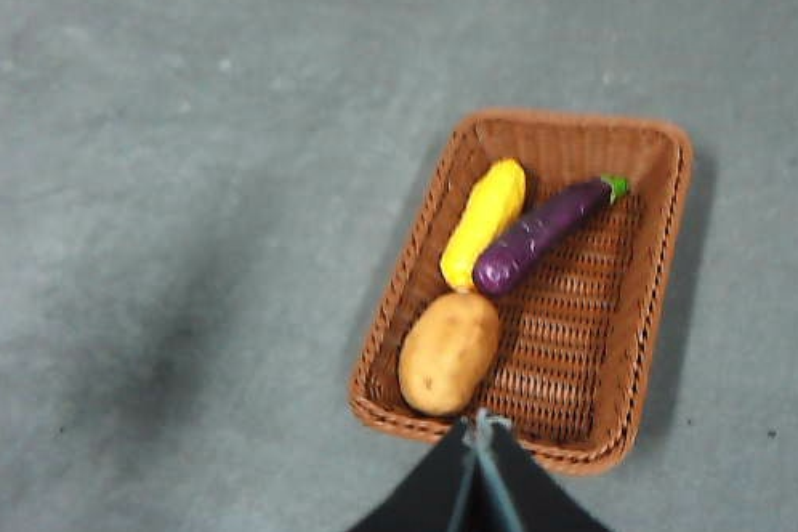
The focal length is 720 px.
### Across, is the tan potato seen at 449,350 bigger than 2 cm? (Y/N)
Y.

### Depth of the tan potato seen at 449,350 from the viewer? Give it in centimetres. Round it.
47 cm.

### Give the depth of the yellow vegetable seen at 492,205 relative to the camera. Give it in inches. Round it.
21 in.

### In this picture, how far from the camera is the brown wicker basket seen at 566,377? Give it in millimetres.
506 mm.

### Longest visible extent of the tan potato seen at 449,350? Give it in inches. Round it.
3 in.

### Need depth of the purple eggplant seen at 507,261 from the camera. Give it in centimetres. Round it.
49 cm.

